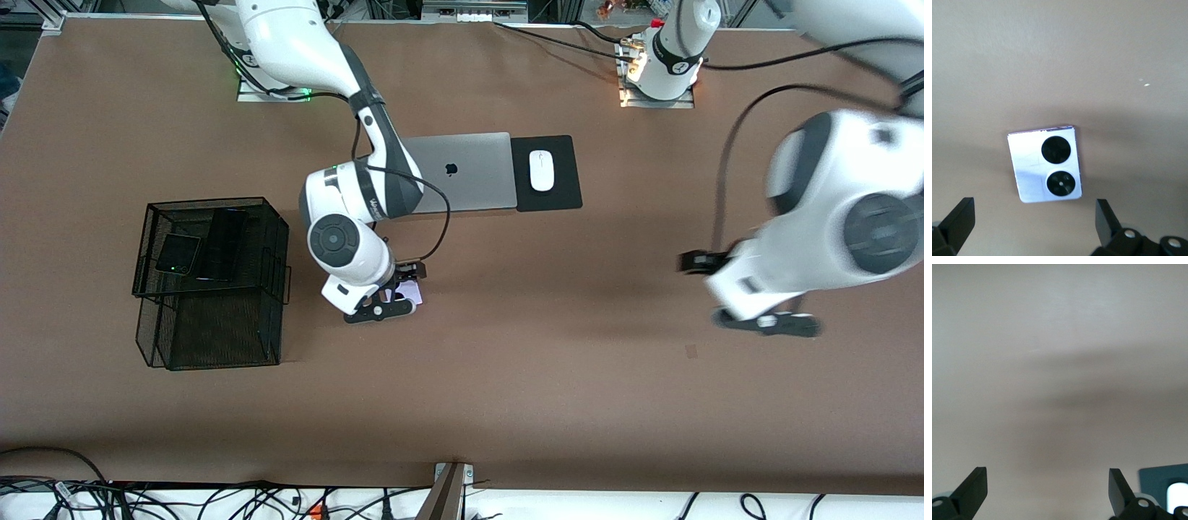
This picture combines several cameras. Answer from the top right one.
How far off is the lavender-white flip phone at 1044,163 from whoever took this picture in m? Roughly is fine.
0.23

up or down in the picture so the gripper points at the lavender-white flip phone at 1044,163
up

